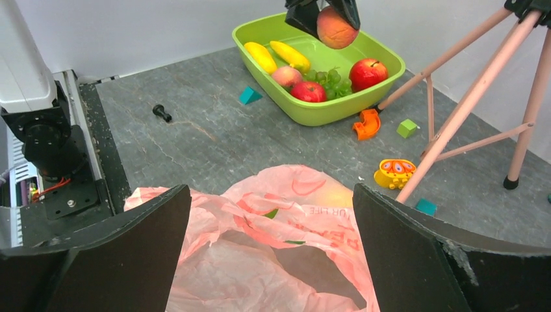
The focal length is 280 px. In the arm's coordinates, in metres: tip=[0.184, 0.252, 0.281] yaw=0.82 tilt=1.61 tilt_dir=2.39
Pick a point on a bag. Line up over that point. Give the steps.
Bag: at (272, 257)
Going straight down, the gripper lands at: (262, 302)
Error right in the image ≈ 0.011 m
Error up in the image ≈ 0.056 m
Image right, in the arm's axes = (cos(yaw), sin(yaw)) = (cos(0.82), sin(0.82)) = (0.682, 0.731)
Image up, in the arm's axes = (-sin(yaw), cos(yaw)) = (-0.731, 0.682)
Move = error right × image right + error up × image up = 0.011 × (0.682, 0.731) + 0.056 × (-0.731, 0.682) = (-0.033, 0.046) m
Target = tip + move = (0.184, 0.252) + (-0.033, 0.046) = (0.151, 0.298) m
Length of the move = √((-0.033)² + 0.046²) = 0.057 m
Already lined up (within 0.02 m)? 0.057 ≥ 0.02, so no
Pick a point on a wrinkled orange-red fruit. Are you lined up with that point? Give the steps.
Wrinkled orange-red fruit: at (337, 35)
Going straight down, the gripper lands at: (262, 302)
Error right in the image ≈ 0.103 m
Error up in the image ≈ 0.337 m
Image right, in the arm's axes = (cos(yaw), sin(yaw)) = (cos(0.82), sin(0.82)) = (0.682, 0.731)
Image up, in the arm's axes = (-sin(yaw), cos(yaw)) = (-0.731, 0.682)
Move = error right × image right + error up × image up = 0.103 × (0.682, 0.731) + 0.337 × (-0.731, 0.682) = (-0.176, 0.305) m
Target = tip + move = (0.184, 0.252) + (-0.176, 0.305) = (0.008, 0.557) m
Length of the move = √((-0.176)² + 0.305²) = 0.352 m
Lined up (within 0.02 m)? 0.352 ≥ 0.02, so no
